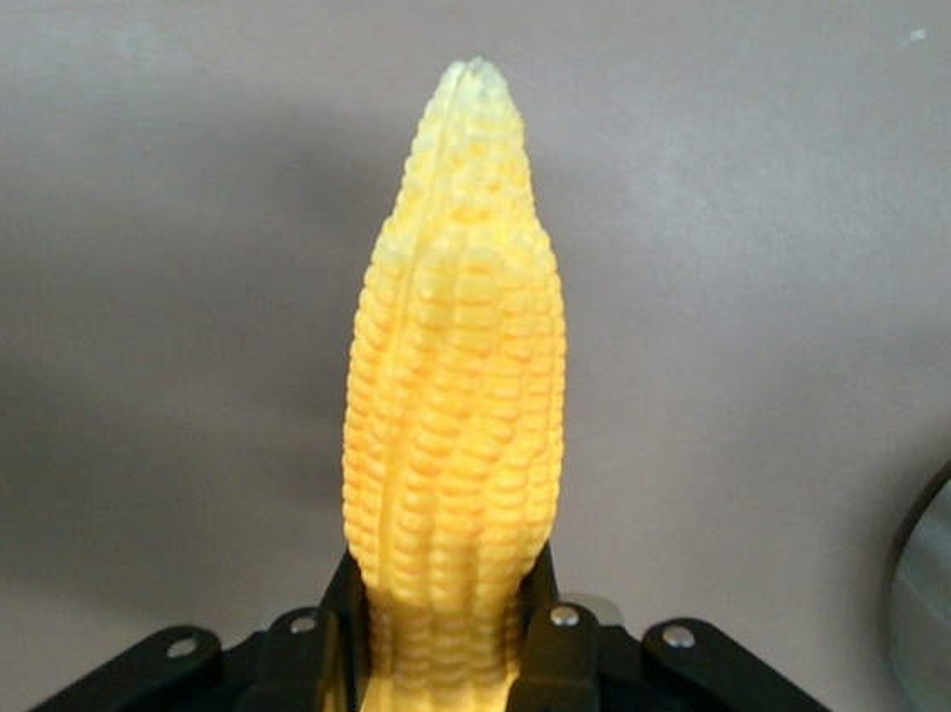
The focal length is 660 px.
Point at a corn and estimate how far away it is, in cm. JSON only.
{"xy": [458, 351], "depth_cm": 11.4}
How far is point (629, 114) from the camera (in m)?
0.280
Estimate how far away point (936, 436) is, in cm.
30.3
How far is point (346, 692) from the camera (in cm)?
12.2
